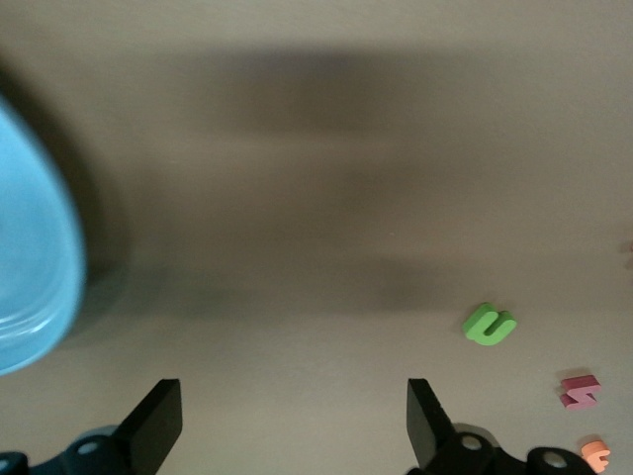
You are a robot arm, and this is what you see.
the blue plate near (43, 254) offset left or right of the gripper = left by 127 mm
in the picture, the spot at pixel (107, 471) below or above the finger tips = below
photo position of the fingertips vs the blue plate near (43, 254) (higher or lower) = lower
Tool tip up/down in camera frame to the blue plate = up
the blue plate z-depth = 188 mm
